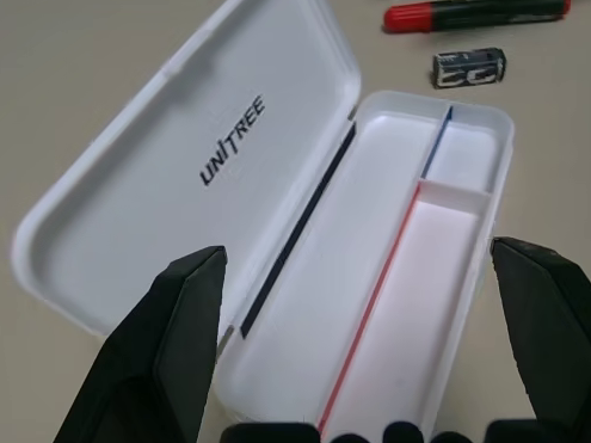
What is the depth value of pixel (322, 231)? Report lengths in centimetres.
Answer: 23.3 centimetres.
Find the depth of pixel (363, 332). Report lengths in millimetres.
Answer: 198 millimetres.
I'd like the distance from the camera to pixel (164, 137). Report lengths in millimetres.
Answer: 182 millimetres.
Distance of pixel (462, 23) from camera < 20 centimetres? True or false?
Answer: False.
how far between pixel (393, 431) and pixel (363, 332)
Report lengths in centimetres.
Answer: 13.8 centimetres.
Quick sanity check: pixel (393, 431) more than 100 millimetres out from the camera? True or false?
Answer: False.
